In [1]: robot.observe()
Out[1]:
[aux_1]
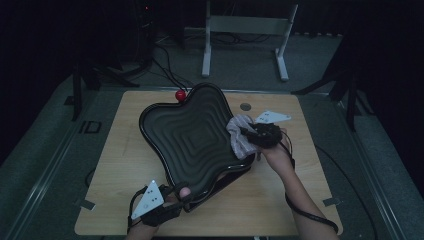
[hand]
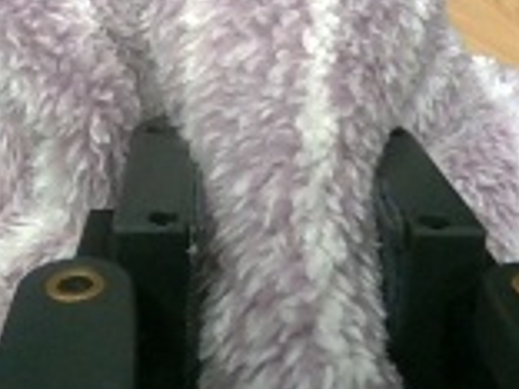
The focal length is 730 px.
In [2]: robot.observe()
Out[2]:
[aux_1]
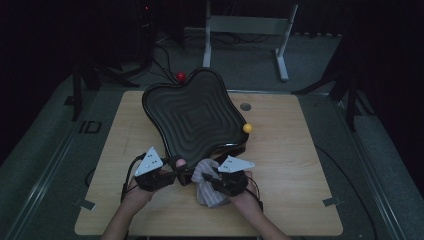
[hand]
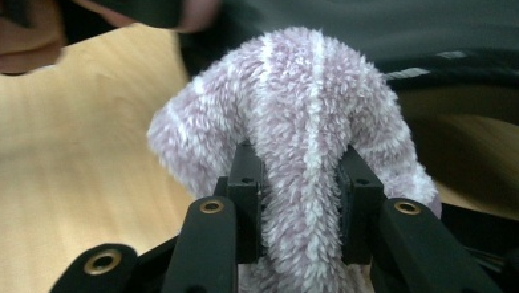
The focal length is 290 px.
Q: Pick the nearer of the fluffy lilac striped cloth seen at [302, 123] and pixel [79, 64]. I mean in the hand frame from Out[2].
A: The fluffy lilac striped cloth seen at [302, 123]
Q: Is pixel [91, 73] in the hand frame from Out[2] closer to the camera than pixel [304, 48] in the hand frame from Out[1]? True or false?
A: False
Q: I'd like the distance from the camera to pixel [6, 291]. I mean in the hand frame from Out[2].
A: ~0.17 metres
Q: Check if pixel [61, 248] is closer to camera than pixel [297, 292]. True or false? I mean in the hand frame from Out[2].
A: False
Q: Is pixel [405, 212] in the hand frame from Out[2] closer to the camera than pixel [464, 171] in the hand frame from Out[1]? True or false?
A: True
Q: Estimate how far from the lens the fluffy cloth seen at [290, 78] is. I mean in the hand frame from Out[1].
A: ~0.10 metres
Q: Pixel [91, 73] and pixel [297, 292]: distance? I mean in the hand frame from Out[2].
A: ~0.34 metres
